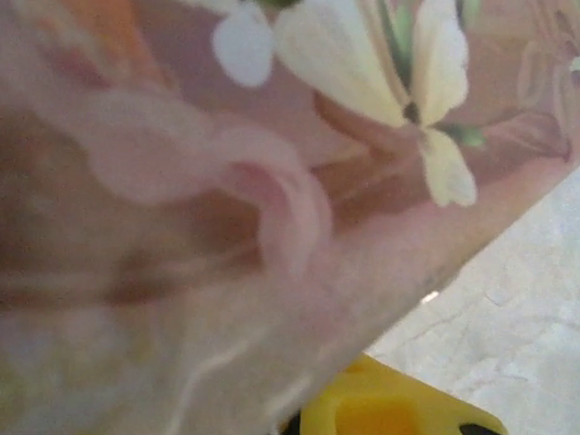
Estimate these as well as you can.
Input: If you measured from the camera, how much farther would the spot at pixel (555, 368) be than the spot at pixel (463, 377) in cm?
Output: 5.9
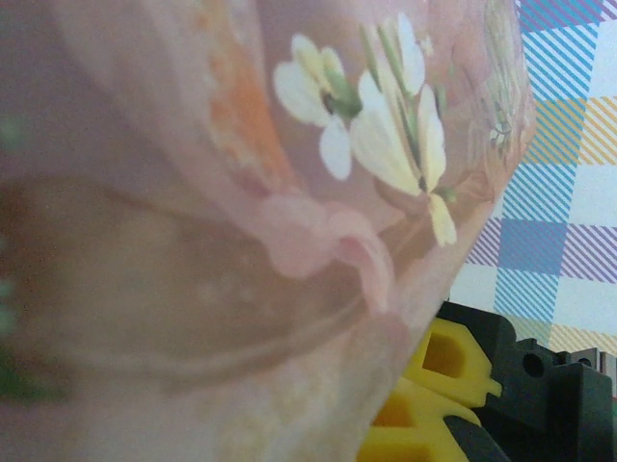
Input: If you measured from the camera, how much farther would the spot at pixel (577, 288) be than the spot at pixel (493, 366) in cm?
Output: 48.1
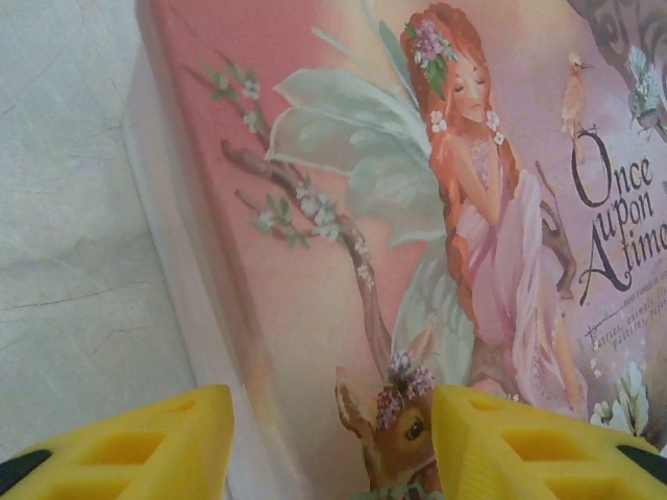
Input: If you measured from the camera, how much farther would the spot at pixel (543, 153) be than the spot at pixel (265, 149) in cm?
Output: 4.5
